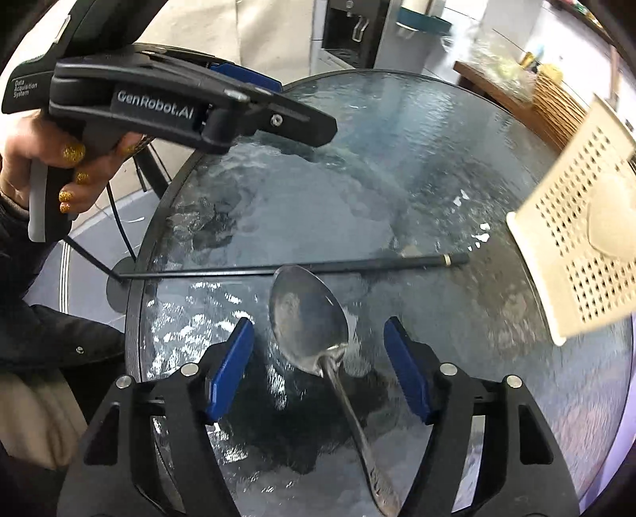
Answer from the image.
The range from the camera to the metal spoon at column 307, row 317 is 11.9 cm.
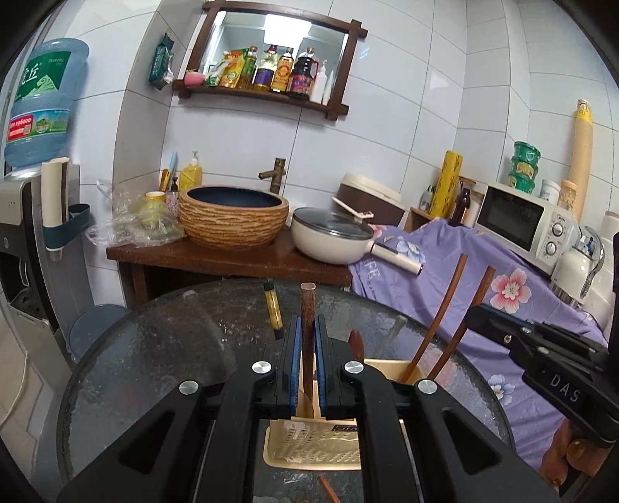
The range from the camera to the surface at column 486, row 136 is 84.5 cm.
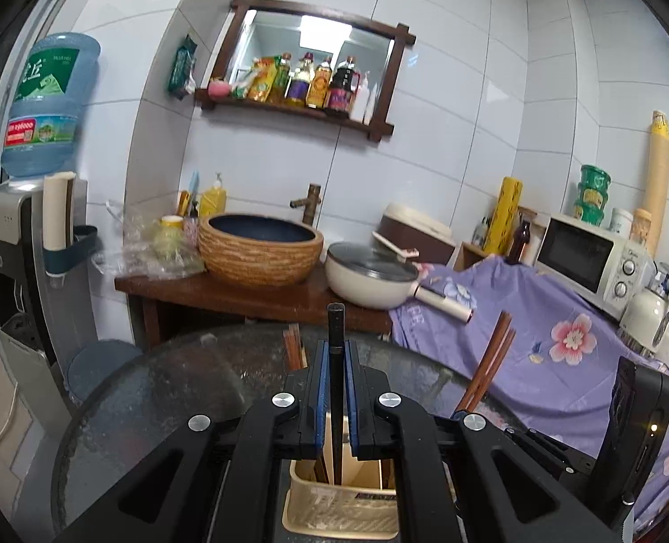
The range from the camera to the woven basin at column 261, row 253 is 65.4 cm.
